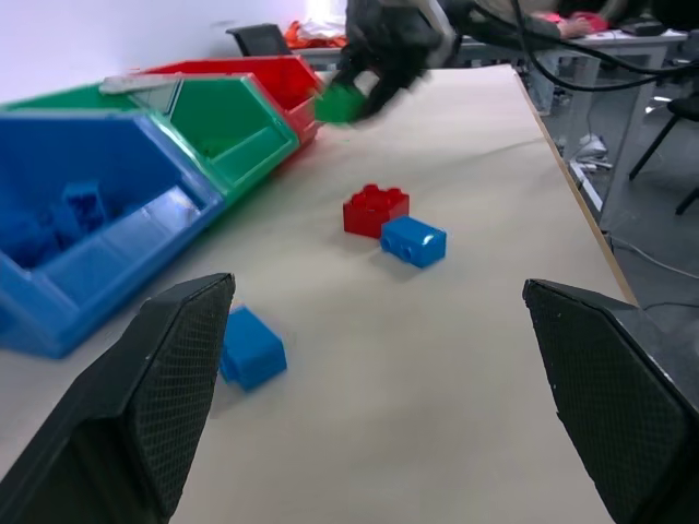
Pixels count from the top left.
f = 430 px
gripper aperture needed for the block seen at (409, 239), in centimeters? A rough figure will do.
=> 2 cm
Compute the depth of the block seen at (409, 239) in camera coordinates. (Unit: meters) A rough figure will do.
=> 0.24 m
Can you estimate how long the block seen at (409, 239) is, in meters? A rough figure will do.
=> 0.04 m
